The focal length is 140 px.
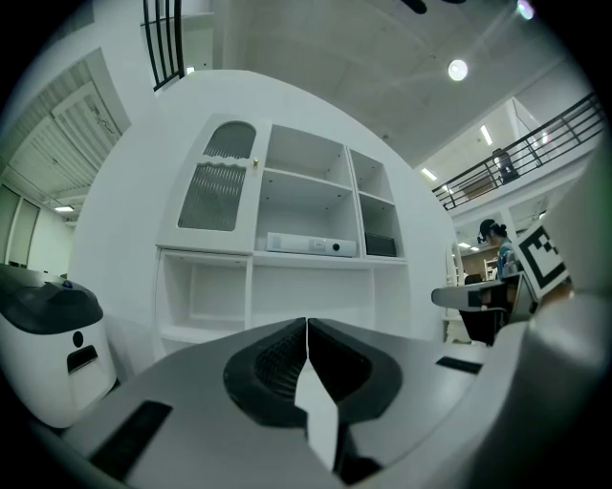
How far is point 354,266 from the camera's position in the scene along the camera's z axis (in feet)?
2.21

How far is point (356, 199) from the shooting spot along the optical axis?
0.60m

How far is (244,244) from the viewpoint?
1.283 ft

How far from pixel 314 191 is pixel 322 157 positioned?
335mm

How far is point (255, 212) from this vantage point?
0.43 meters

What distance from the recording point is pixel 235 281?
0.58 meters

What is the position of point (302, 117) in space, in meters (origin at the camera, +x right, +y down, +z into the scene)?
(-0.026, -1.174, 1.060)

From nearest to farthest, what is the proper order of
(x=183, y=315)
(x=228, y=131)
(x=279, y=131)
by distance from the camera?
(x=183, y=315)
(x=228, y=131)
(x=279, y=131)

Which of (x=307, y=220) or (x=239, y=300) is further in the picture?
(x=307, y=220)

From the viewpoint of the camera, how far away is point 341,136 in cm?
115.2

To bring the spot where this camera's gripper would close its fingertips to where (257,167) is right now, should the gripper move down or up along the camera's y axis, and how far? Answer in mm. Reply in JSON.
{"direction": "up", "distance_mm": 338}

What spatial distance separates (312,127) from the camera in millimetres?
1045

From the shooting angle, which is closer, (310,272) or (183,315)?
(183,315)

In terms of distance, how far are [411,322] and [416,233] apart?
2.917ft

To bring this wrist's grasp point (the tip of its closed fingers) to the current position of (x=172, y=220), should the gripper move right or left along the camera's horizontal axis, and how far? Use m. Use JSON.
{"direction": "left", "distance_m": 0.401}

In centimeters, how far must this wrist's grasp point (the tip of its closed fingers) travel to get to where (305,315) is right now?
61.1

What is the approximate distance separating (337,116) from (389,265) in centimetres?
172.2

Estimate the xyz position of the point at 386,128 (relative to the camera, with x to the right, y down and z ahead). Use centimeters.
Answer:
(251.7, -366.8, 338.4)

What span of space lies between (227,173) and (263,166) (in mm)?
131

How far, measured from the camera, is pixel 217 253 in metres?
0.37

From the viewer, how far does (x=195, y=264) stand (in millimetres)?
526

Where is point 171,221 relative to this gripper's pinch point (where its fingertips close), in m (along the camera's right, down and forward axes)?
(-0.403, -0.128, 0.223)

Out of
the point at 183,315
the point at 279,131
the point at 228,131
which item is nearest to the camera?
the point at 183,315

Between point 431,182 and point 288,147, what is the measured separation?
6502mm

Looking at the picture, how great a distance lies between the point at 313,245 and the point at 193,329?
50.1 centimetres

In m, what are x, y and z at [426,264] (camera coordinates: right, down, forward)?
(1.054, 0.156, 1.046)

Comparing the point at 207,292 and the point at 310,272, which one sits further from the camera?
the point at 310,272
